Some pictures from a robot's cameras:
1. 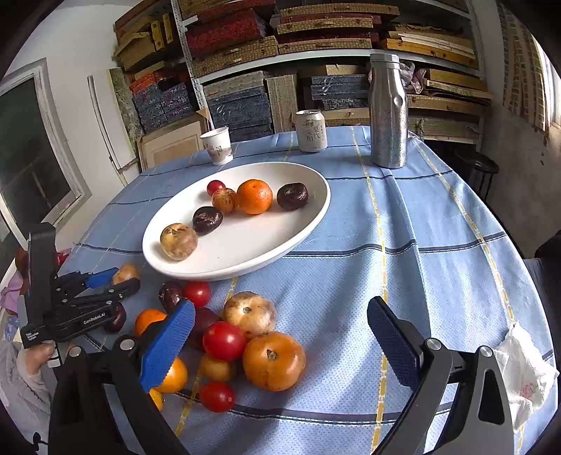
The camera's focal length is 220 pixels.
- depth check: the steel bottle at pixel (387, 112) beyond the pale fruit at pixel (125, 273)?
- yes
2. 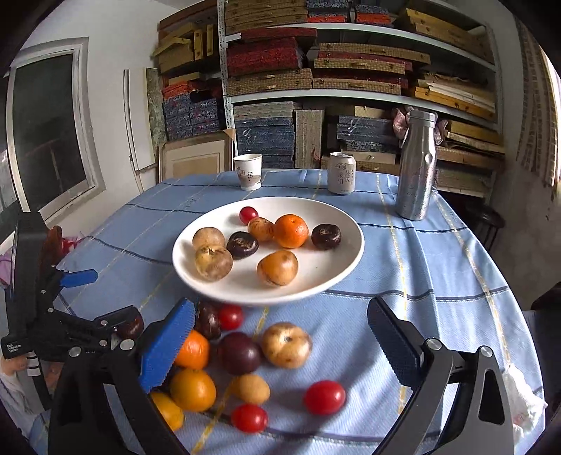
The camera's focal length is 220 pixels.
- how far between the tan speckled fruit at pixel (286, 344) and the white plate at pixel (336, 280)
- 7.7 centimeters
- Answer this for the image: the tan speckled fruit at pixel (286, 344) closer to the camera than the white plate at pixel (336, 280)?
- yes
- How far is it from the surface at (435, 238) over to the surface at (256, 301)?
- 32.2 centimeters
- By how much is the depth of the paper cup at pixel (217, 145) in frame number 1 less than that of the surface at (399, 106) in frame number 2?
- 55.9 centimeters
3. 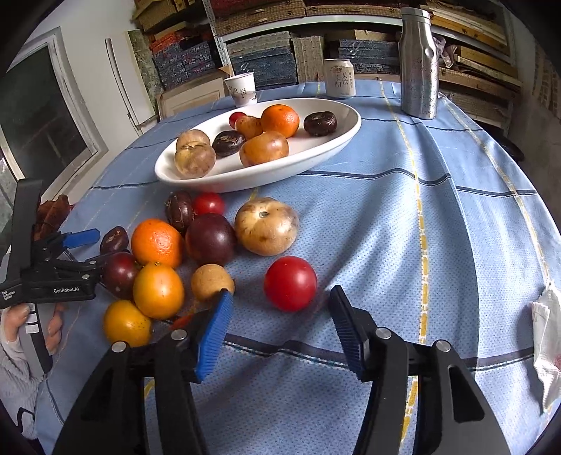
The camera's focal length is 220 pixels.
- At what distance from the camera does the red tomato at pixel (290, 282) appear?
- 10.8 centimeters
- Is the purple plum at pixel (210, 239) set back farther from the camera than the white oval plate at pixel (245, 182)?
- no
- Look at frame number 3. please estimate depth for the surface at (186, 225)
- 16.1 centimeters
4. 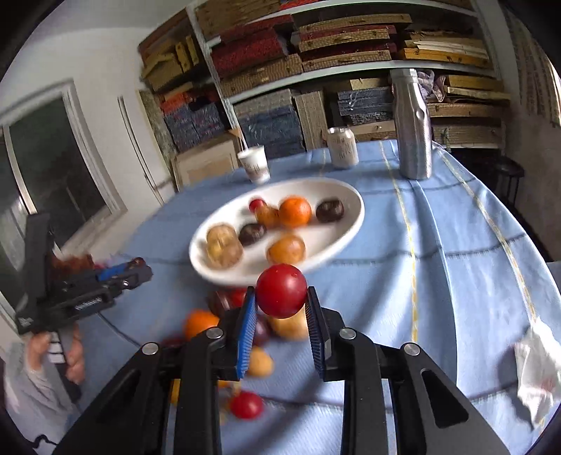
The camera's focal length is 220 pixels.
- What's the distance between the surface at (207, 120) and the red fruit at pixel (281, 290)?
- 164.3 centimeters
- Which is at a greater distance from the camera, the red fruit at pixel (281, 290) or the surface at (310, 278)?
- the surface at (310, 278)
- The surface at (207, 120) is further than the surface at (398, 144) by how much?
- 102.4 centimeters
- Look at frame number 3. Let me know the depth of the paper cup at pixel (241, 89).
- 40.1 centimeters
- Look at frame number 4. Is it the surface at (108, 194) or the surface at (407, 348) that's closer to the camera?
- the surface at (407, 348)
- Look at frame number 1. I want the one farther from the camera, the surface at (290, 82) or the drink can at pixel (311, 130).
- the surface at (290, 82)
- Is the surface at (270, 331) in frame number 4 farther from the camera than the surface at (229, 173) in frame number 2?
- no
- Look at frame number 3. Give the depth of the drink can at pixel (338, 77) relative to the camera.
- 32.9 centimeters
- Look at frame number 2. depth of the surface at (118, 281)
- 26.6 centimeters
